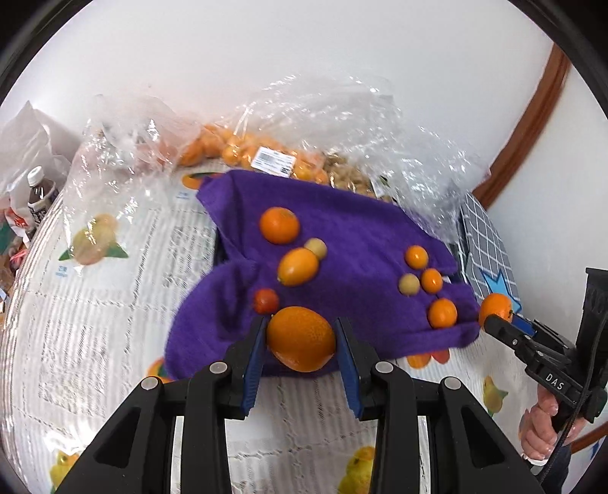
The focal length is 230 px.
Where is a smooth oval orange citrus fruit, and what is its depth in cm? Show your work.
Location: (301, 338)
Endpoints: (275, 313), (325, 364)
Size in pixels = sqrt((325 - 275)^2 + (364 - 313)^2) = 71 px
Actual size ≈ 3.6 cm
Distance = focal length * actual size / size in pixels = 230 * 3.6 / 71 = 11.7 cm
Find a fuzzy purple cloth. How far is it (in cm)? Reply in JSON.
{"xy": [353, 228], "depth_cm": 31.4}
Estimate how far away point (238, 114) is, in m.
0.295
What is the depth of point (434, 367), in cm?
22.5
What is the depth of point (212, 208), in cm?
21.0
